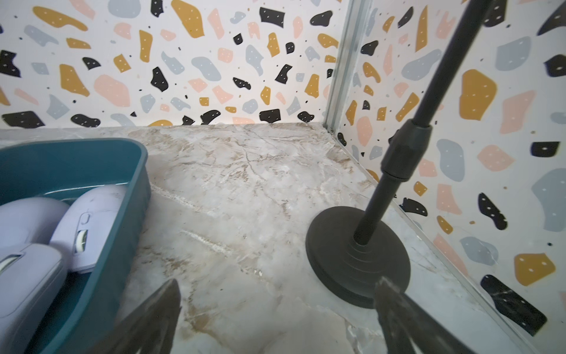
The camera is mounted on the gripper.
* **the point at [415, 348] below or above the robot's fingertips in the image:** Below.
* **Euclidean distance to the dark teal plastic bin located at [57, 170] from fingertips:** 31.6 cm.
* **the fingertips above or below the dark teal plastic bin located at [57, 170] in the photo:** Below.
